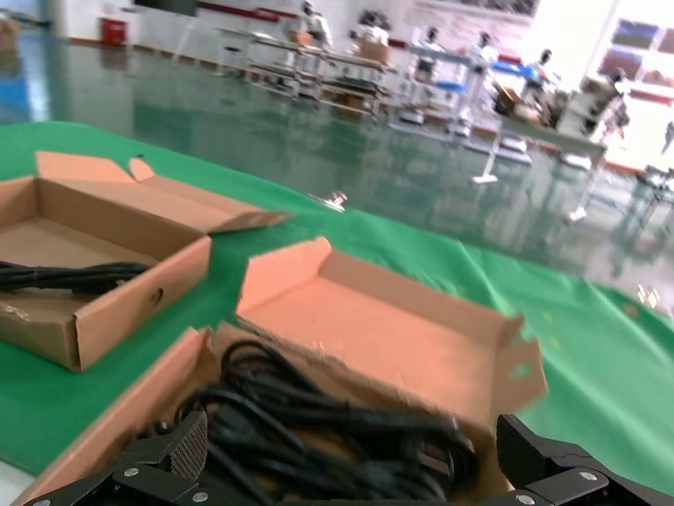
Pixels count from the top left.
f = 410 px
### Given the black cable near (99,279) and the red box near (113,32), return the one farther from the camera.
the red box

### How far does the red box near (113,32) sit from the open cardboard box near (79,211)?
6856 mm

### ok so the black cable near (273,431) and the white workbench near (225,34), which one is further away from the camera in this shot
the white workbench

